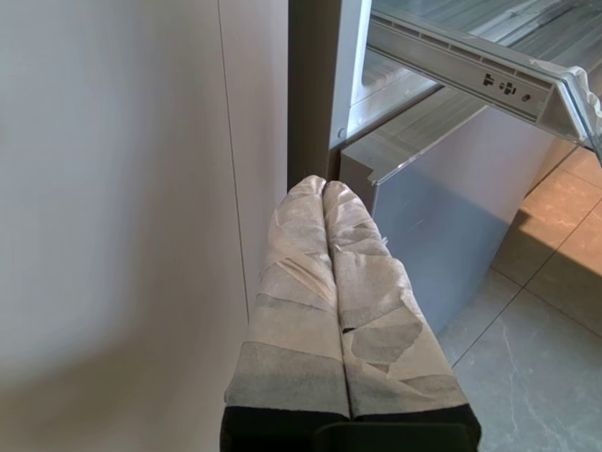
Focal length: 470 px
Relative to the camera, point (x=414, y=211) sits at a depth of 54.0 centimeters.
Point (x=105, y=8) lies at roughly 24.0 centimeters from the camera.
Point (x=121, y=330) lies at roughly 39.0 centimeters from the camera.
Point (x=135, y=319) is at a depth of 39.7 centimeters.
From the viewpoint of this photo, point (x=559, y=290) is 130.8 centimeters away.
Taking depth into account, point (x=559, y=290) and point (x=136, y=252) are 127.5 centimeters apart.
